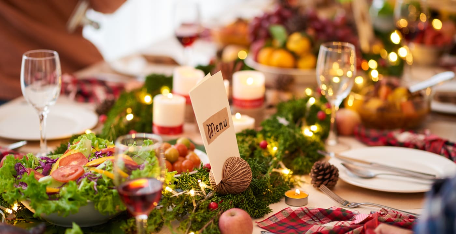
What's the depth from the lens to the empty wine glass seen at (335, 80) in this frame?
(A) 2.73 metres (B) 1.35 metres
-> (B)
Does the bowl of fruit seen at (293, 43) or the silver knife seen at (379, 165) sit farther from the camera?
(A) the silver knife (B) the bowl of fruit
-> (B)
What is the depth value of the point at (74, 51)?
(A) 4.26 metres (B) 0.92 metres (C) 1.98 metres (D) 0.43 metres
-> (C)
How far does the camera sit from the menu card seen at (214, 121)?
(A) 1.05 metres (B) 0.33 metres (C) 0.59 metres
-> (A)
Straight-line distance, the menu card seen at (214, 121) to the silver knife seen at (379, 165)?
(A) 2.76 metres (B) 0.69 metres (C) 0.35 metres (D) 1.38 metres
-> (C)
